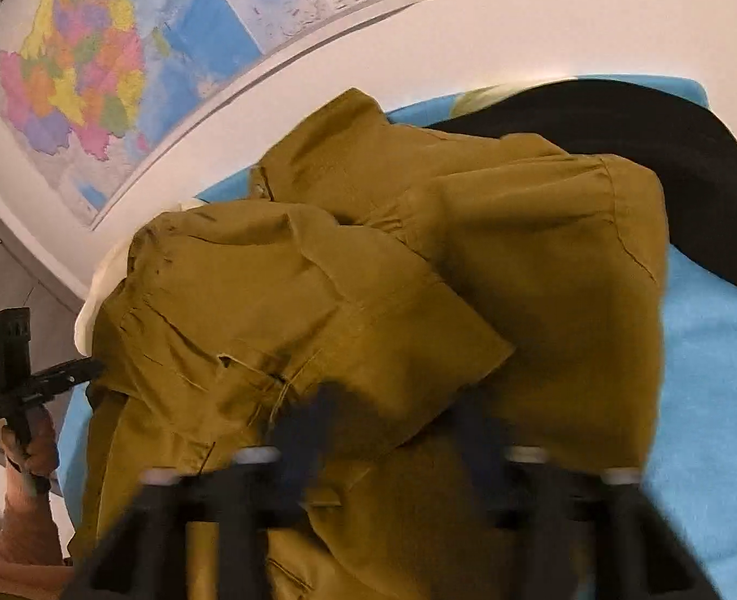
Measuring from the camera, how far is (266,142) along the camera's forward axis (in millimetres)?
372

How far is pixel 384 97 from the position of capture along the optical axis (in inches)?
11.48

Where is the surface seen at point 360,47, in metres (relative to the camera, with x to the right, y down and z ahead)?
(-0.012, -0.241, 0.249)

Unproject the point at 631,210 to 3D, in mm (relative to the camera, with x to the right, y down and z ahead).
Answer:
(121, -44, 114)

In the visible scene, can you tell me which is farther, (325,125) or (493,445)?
(325,125)

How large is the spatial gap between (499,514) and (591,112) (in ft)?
0.813

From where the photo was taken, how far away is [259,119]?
345mm

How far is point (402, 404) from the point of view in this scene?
11.3cm

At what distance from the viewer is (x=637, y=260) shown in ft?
0.360

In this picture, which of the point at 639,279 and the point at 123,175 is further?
the point at 123,175

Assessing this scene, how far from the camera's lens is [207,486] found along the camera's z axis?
0.067 m

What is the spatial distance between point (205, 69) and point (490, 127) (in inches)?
12.99

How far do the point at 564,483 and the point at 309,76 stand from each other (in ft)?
1.229

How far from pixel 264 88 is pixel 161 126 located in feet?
0.645

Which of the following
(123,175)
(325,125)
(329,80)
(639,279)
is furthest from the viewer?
(123,175)

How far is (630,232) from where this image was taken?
0.114 metres

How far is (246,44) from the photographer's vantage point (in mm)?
260

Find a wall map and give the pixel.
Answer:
(94, 72)
